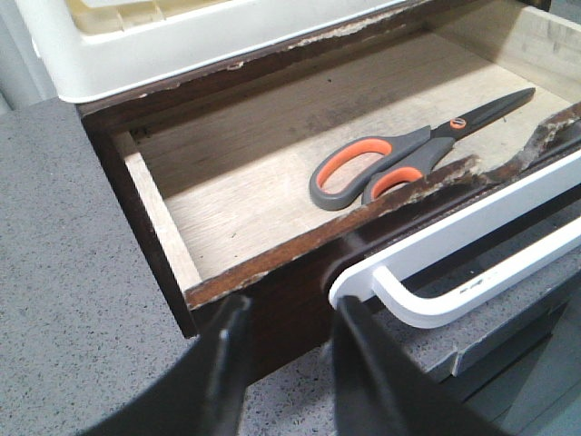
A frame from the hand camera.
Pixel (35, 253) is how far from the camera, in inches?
17.3 inches.
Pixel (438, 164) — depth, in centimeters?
31.0 centimeters.
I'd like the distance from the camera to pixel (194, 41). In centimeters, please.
23.2 centimeters.
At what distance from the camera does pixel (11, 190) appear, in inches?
20.3 inches.
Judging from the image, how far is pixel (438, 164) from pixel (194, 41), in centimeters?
18.0 centimeters.
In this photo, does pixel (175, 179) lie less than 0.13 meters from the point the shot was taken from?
No.
